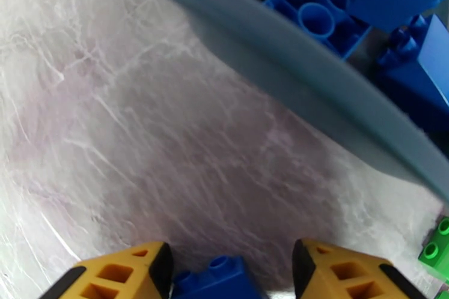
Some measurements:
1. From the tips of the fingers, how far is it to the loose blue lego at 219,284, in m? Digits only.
0.017
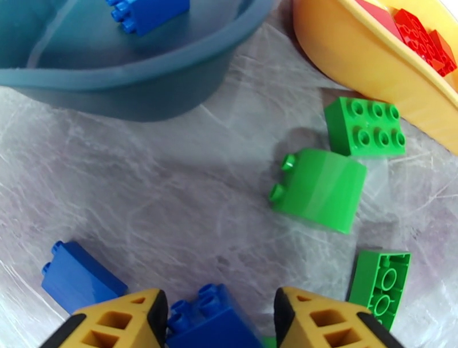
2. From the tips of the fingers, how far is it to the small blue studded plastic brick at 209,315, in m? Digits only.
0.012
